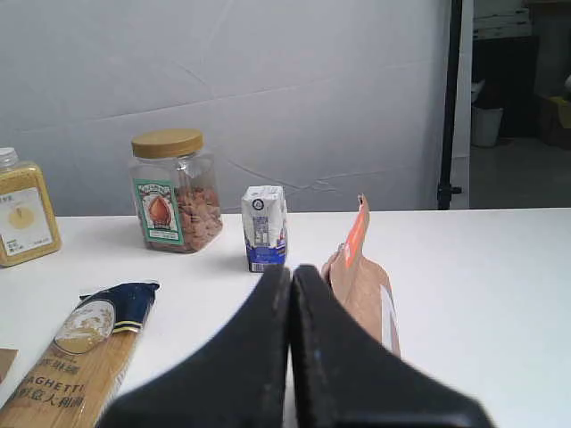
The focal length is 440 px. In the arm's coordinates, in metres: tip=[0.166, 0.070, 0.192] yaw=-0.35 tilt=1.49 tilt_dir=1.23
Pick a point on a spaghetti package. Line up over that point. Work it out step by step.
Spaghetti package: pixel (66, 391)
Spot straight below the gripper: below the picture
Error right in the picture ≈ -0.196 m
Error up in the picture ≈ 0.169 m
Picture right, in the arm's axes = (cos(yaw), sin(yaw)) = (cos(-0.35), sin(-0.35)) = (0.939, -0.343)
Picture up, in the arm's axes = (-sin(yaw), cos(yaw)) = (0.343, 0.939)
Move = error right * picture right + error up * picture up = -0.196 * (0.939, -0.343) + 0.169 * (0.343, 0.939) = (-0.126, 0.226) m
Goal = tip + move = (0.166, 0.070) + (-0.126, 0.226) = (0.040, 0.296) m
Length of the move = sqrt((-0.126)^2 + 0.226^2) = 0.259 m
Lined up before moving (within 0.02 m)? 0.259 >= 0.02, so no
